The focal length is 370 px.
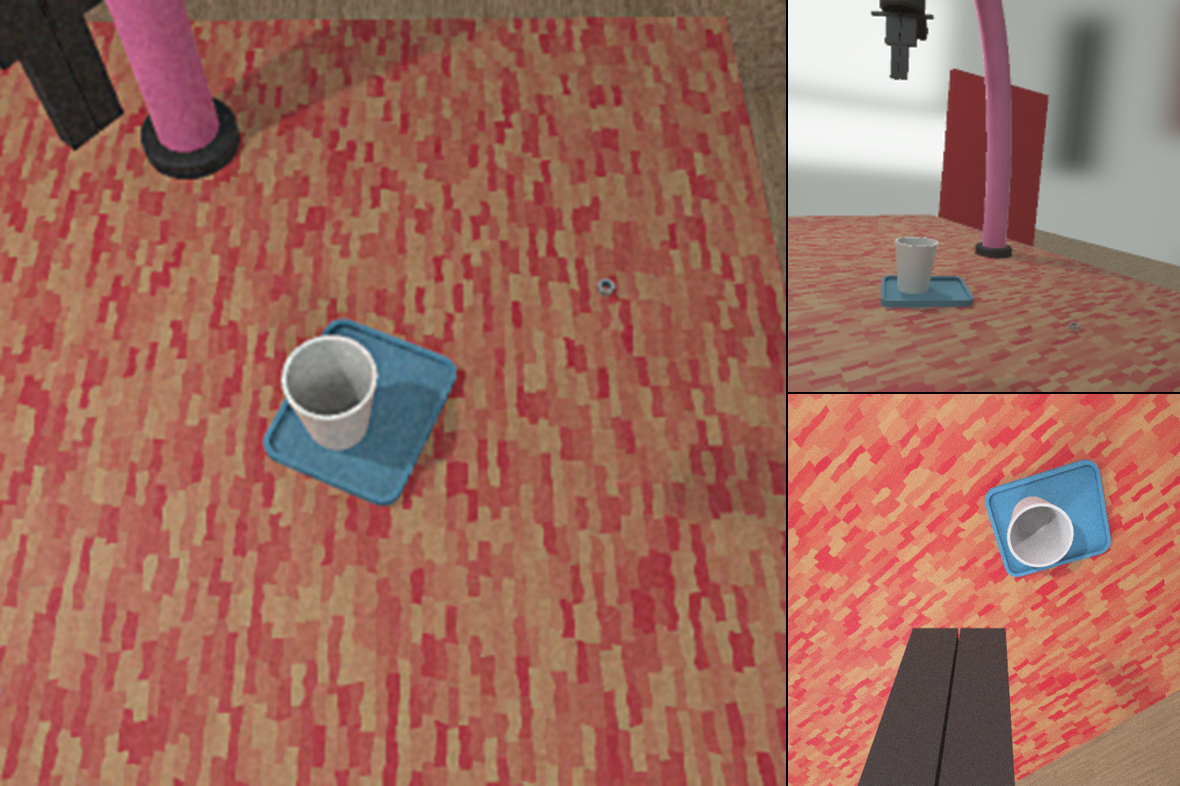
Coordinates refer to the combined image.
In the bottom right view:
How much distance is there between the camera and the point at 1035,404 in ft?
1.270

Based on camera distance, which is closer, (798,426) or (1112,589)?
(798,426)

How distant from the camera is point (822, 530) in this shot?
1.484ft

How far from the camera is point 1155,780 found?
188.5cm

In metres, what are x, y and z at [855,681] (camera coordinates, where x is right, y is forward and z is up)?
(-0.194, 0.558, -0.137)

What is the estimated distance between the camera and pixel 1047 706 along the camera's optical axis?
58.0 cm

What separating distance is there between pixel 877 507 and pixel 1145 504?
0.322 meters

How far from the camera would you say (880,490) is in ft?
1.411

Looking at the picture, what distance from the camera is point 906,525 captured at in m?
0.449

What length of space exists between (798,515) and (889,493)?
11.3cm

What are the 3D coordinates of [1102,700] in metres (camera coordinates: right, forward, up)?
(0.187, 0.574, -0.175)

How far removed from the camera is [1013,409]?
39.0cm

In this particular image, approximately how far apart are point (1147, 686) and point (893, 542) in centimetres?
43.2

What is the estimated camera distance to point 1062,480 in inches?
16.50

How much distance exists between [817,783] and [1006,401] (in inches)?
27.32

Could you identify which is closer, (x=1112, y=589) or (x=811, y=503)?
(x=811, y=503)

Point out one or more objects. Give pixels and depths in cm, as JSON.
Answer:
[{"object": "tray", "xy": [1063, 492], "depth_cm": 42.5}, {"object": "cup", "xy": [1039, 532], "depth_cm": 44.2}]

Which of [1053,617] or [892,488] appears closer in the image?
[892,488]
